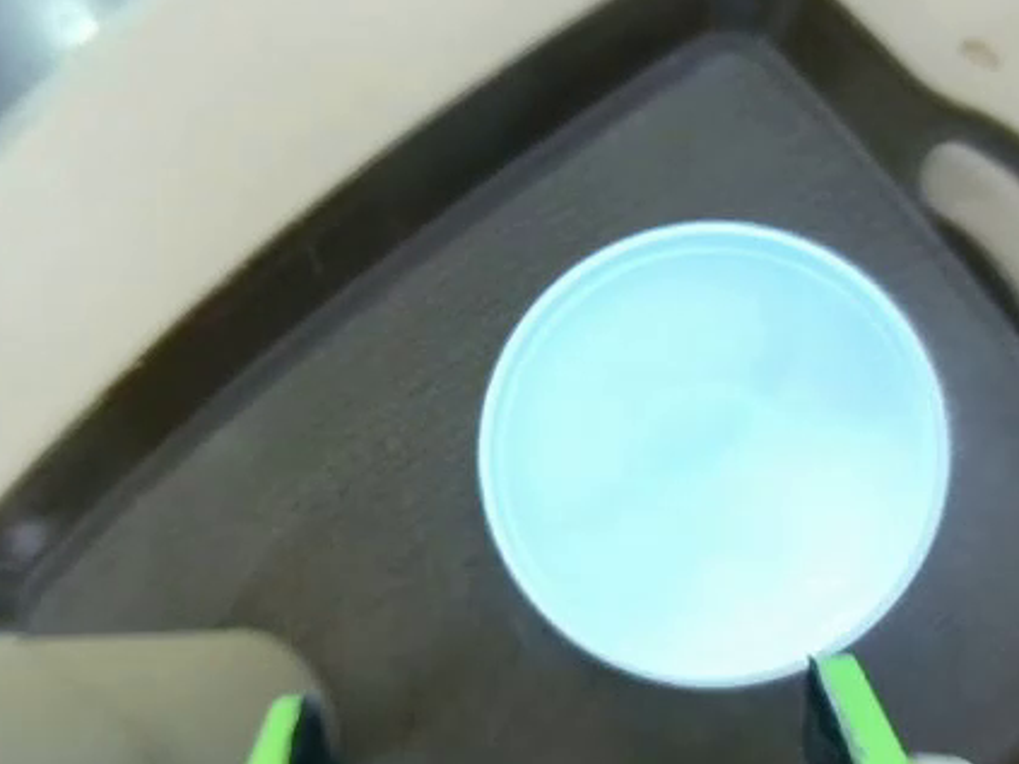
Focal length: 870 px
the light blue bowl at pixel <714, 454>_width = 11 cm
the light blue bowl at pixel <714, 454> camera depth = 21 cm
